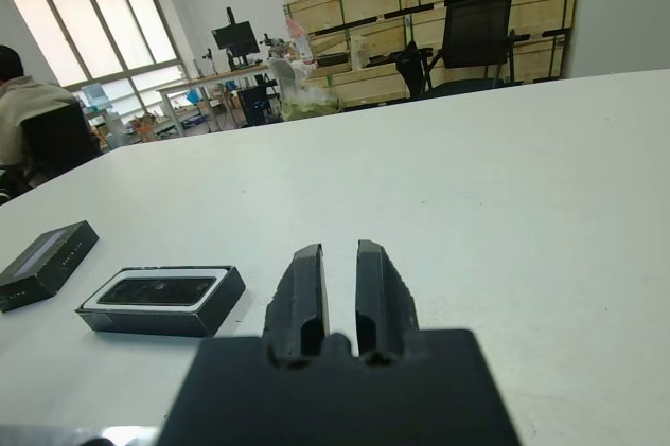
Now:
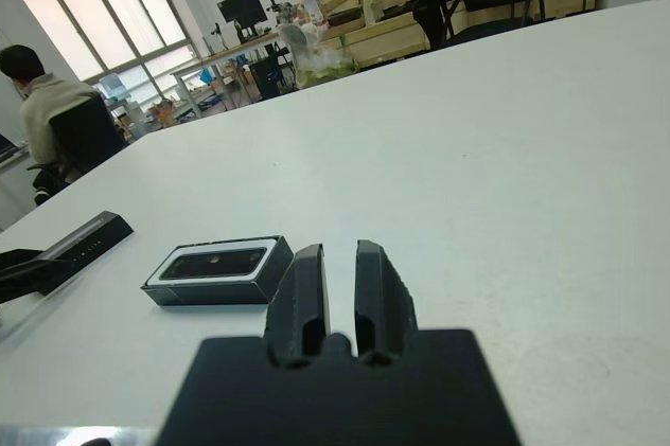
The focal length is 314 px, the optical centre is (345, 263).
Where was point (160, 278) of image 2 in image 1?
[98, 301]
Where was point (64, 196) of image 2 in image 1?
[25, 200]
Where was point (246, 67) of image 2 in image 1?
[234, 93]
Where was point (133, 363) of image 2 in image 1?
[53, 394]
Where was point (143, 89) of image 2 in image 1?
[126, 102]
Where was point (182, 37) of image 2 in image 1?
[173, 57]
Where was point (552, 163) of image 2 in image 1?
[500, 218]
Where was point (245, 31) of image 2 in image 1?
[236, 59]
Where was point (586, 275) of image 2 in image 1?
[520, 331]
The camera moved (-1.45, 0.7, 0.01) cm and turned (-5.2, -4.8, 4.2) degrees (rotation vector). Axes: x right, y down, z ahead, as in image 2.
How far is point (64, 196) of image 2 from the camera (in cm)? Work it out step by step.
Match in image 1: (25, 200)
Lens distortion: too large to triangulate
Depth by eye ≈ 66.9 cm
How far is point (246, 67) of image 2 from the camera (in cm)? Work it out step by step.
Match in image 1: (234, 93)
Lens distortion: small
Corrected for the turn = (234, 93) rotated by (5.2, 4.8, -4.2) degrees = (244, 68)
Parallax in x = 244 − 246 = -2 px, too small to triangulate
Depth by eye ≈ 367.2 cm
